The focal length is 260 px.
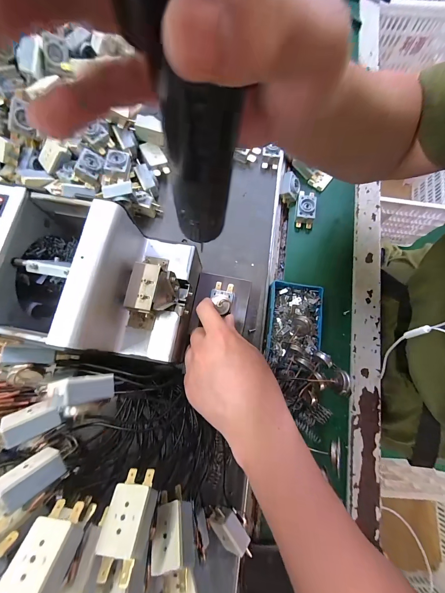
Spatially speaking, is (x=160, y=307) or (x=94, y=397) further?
(x=160, y=307)

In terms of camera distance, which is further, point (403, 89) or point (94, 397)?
point (403, 89)

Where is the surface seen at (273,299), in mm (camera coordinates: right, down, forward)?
(69, 4, 358)

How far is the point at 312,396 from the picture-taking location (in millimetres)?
330

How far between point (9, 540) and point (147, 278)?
199 millimetres

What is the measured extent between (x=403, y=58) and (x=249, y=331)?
1.117 m

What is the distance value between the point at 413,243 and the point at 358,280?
38.13 inches

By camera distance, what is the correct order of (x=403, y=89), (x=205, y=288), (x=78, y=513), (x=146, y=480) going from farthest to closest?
(x=205, y=288) > (x=403, y=89) > (x=146, y=480) > (x=78, y=513)

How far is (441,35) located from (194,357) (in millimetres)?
1218

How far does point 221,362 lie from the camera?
23.5 cm

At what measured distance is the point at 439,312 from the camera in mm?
281

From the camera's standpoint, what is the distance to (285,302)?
0.367 metres

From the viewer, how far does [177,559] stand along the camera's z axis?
0.597 feet

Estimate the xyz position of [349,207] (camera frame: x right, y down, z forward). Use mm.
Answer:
(180, -126, 375)

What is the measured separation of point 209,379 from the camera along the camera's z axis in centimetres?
23.4

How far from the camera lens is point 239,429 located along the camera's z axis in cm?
21.3

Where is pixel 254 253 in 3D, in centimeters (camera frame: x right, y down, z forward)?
(4.4, -5.9, 36.5)

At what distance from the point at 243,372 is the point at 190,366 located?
0.057 metres

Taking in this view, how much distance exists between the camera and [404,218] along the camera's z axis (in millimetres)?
986

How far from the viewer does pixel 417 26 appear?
777 mm

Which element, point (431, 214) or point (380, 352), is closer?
point (380, 352)

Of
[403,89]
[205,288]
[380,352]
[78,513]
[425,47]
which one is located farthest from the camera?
[425,47]

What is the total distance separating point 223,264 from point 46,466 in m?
0.272
